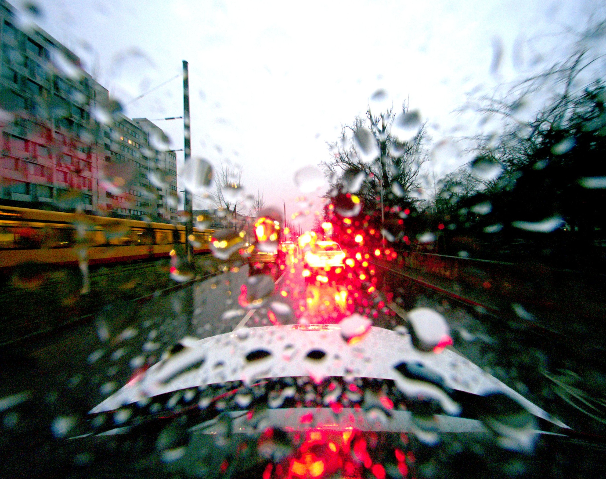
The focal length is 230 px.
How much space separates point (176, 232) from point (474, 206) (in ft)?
71.5

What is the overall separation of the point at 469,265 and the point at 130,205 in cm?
7715

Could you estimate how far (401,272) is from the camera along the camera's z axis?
31.1 feet

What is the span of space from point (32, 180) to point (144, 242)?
1201 inches

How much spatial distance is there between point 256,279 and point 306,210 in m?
56.5

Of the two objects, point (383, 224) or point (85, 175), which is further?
point (383, 224)

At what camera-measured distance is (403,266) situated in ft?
37.7

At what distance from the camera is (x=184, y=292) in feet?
23.6

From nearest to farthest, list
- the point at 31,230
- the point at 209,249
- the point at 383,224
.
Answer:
the point at 31,230, the point at 383,224, the point at 209,249

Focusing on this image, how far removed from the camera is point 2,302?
18.8ft

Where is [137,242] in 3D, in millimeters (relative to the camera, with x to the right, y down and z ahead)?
(-11781, 268, 15701)

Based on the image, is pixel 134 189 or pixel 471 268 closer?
pixel 471 268

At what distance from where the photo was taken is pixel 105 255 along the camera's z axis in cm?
1325

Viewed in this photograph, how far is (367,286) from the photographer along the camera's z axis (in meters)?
7.34

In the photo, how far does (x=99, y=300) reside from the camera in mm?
5615

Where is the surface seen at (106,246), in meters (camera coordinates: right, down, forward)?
(-11.78, 0.50, 13.29)

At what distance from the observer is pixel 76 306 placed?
16.8 ft

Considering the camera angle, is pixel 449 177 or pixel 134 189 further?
pixel 134 189

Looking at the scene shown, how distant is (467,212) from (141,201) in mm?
79297

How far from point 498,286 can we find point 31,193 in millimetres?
49503

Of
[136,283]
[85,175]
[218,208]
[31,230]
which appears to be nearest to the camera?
[85,175]

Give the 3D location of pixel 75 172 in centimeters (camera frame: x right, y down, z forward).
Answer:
(-596, -166, 583)

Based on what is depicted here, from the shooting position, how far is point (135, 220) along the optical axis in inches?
622
